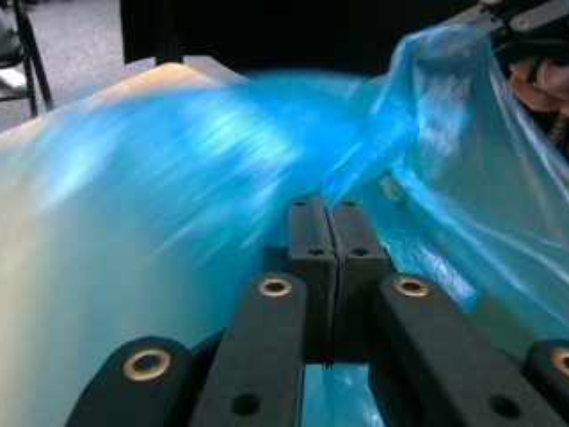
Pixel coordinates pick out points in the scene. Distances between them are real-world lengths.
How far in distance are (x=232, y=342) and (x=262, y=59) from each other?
1.47 meters

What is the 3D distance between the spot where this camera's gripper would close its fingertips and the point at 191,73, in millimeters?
583

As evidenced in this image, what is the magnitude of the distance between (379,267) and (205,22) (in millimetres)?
1556

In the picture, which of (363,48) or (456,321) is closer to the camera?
(456,321)

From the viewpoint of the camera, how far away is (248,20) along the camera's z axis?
1342 mm

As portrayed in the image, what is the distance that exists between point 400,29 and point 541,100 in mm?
990

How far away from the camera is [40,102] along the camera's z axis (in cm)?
139.3

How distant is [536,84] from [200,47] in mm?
1490

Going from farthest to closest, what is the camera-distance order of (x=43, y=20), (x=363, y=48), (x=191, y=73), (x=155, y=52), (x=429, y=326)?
(x=43, y=20) → (x=155, y=52) → (x=363, y=48) → (x=191, y=73) → (x=429, y=326)

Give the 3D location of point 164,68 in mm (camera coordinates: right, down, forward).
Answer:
(-192, -232, 617)

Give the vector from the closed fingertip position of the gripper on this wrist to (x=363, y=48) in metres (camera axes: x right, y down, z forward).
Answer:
(0.234, -0.515, 1.074)

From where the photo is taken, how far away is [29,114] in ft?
4.52

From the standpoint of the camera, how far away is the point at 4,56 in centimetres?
88.4

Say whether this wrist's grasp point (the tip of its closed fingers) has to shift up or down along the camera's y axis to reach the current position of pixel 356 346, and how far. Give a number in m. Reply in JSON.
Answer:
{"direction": "down", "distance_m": 0.021}

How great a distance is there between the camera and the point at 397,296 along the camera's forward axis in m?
0.07

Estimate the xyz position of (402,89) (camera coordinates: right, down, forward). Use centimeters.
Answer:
(5.3, -5.6, 17.4)

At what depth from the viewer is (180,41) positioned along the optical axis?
145.1cm

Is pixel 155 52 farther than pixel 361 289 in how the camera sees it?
Yes

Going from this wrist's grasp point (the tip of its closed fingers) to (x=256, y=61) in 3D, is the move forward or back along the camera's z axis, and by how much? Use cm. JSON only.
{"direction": "forward", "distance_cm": 131.3}

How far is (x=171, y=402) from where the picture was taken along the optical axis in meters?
0.05

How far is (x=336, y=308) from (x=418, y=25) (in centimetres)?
119.4

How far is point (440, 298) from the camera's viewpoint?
6.8 cm

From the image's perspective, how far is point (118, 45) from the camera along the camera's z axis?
1.89 meters

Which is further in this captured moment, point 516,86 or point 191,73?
point 191,73

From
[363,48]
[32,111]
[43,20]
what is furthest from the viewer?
[43,20]

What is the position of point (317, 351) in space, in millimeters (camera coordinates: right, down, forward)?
(7, 29, 82)

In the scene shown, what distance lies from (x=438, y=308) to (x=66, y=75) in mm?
1904
